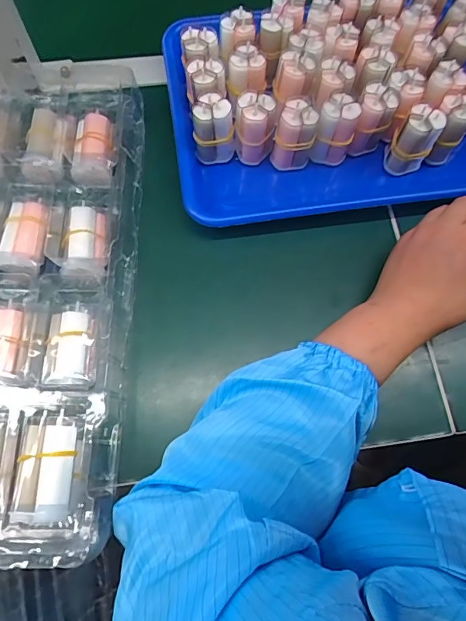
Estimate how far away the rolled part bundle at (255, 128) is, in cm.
41.7
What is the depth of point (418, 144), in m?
0.400
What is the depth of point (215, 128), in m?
0.401
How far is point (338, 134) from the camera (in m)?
0.403
